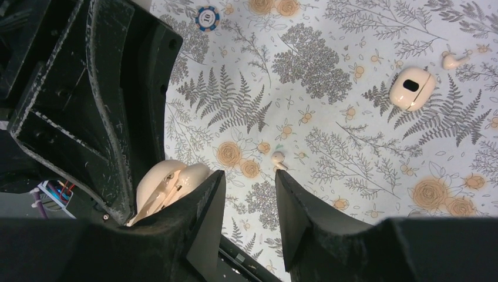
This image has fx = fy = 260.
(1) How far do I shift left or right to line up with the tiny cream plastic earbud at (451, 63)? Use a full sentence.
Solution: The TCP must translate sideways to align with the tiny cream plastic earbud at (451, 63), by 26.0 cm to the right.
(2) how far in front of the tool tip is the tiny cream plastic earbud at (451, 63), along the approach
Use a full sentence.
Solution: In the gripper's forward direction, the gap from the tips to the tiny cream plastic earbud at (451, 63) measures 20.7 cm.
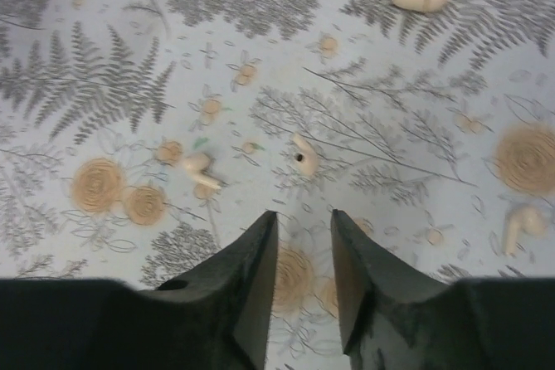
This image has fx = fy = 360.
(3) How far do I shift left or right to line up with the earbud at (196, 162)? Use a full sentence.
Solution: The TCP must translate sideways to align with the earbud at (196, 162), by 7.1 cm to the left.
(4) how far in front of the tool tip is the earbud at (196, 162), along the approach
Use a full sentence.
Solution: In the gripper's forward direction, the gap from the tips to the earbud at (196, 162) measures 7.5 cm.
